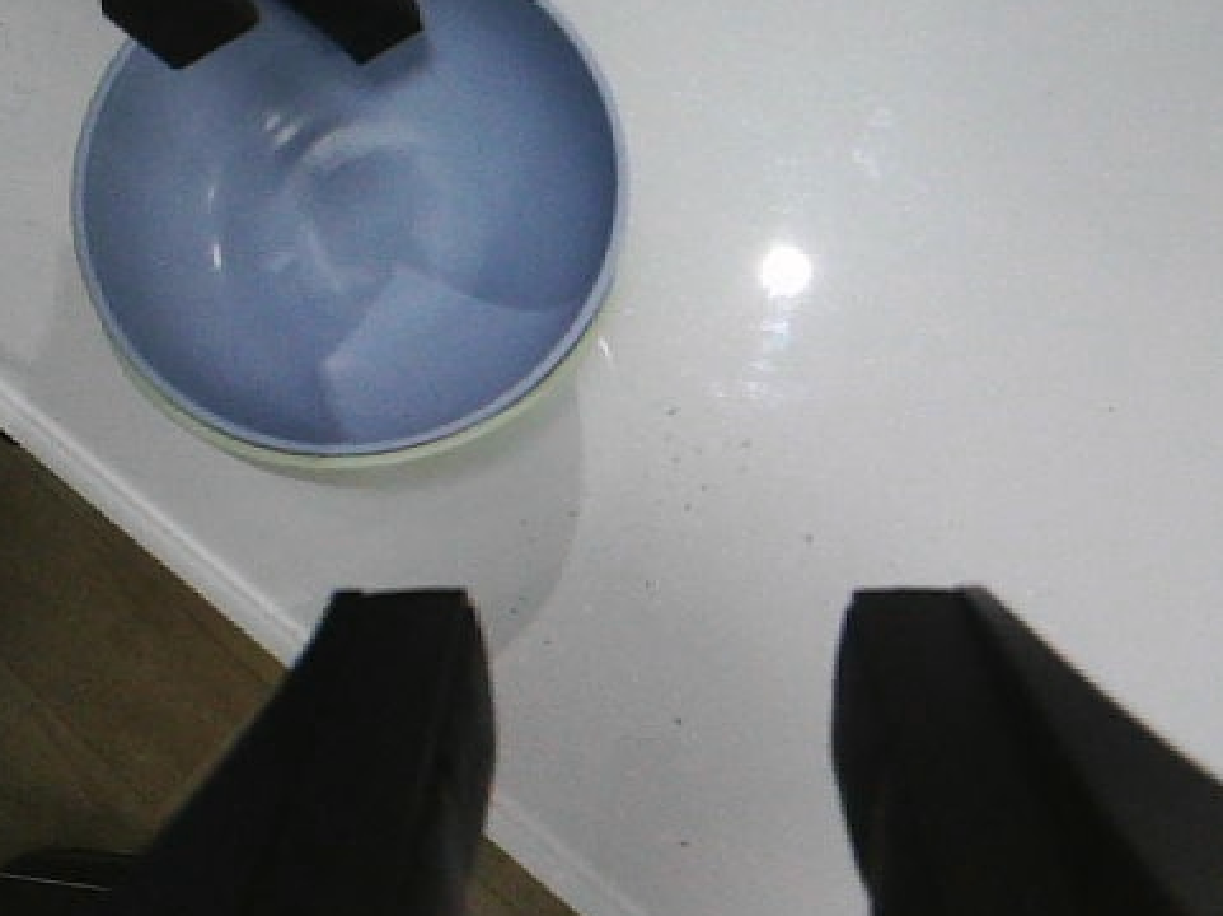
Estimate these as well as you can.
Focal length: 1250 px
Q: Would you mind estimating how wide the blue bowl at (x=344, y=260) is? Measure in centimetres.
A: Around 13.5 cm, I'd say.
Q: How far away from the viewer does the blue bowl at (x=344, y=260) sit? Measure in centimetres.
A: Depth: 36.1 cm.
